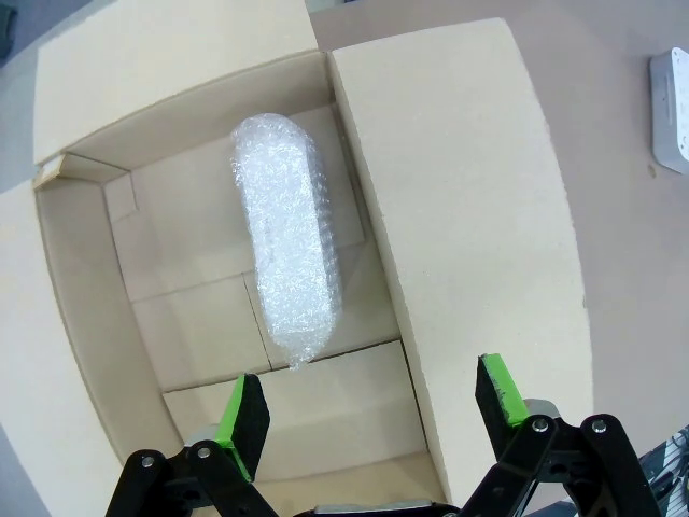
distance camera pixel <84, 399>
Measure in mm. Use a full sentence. Looking through the camera, pixel <84, 399> is about 249 mm away.
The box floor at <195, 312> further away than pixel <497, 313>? Yes
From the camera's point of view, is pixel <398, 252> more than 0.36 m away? No
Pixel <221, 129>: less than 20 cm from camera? No
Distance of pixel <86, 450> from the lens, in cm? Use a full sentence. Pixel <86, 450> appears at a camera distance of 25.1 cm.
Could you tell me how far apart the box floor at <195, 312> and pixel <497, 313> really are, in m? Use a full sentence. Pixel <497, 313> lies at a distance from the box floor at <195, 312> of about 0.262 m.
